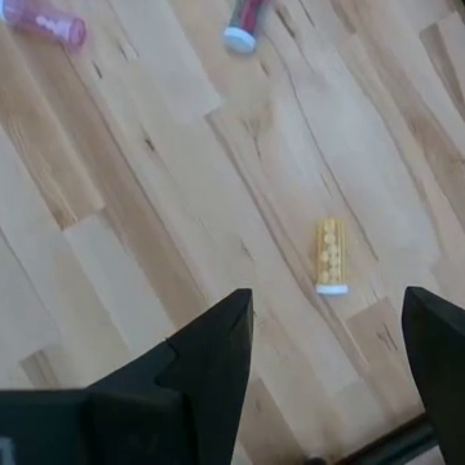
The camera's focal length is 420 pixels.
Counting sideways only, which of the pink bottle at column 70, row 31 or the small bottle at column 239, row 32 sits farther from the left side of the frame? Return JSON. Answer: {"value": "the small bottle"}
Which way should the wrist shift in the image, left or right, to go from hovering above the small bottle at column 239, row 32 to hovering above the pink bottle at column 70, row 31? Return JSON. Answer: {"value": "left"}
